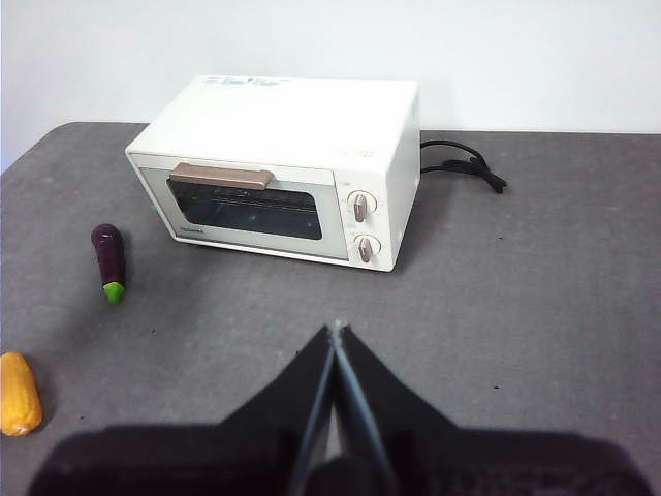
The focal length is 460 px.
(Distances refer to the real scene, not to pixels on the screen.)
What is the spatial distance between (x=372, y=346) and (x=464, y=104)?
0.52 m

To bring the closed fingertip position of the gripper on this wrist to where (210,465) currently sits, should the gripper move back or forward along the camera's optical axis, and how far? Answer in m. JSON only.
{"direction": "back", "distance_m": 0.071}

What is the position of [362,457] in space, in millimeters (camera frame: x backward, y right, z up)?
(-88, 4, -40)

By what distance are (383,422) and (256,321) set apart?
1.946 ft

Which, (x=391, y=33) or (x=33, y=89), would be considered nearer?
(x=391, y=33)

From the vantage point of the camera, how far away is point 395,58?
84.0 cm

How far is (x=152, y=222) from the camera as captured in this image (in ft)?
2.72

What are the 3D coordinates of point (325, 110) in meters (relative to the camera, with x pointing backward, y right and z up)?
(-0.633, -0.018, 0.186)

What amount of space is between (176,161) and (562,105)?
66.7 cm

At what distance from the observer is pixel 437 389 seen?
0.56 m

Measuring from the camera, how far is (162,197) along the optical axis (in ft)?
2.27

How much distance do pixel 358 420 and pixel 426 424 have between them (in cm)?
1.5

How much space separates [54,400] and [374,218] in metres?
0.47

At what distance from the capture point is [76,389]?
24.13 inches

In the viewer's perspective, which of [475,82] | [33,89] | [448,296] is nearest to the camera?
[448,296]

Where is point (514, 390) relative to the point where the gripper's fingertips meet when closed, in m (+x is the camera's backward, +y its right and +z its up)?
(-0.422, 0.204, -0.138)

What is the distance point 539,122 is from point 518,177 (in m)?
0.15

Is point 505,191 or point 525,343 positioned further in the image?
point 505,191

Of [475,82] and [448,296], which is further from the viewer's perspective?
[475,82]

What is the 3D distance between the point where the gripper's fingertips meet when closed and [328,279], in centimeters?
57.1

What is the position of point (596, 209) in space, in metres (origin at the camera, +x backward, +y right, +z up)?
(-0.727, 0.400, 0.058)

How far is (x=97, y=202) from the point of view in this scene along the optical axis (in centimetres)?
89.0

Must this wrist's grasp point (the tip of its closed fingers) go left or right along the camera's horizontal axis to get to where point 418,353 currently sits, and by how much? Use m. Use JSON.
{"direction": "right", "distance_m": 0.100}

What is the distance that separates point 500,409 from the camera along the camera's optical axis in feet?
1.74

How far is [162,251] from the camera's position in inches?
30.52

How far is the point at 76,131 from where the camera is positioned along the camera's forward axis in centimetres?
109.1

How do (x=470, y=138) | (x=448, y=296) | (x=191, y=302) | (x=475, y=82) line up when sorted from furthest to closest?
1. (x=470, y=138)
2. (x=475, y=82)
3. (x=191, y=302)
4. (x=448, y=296)
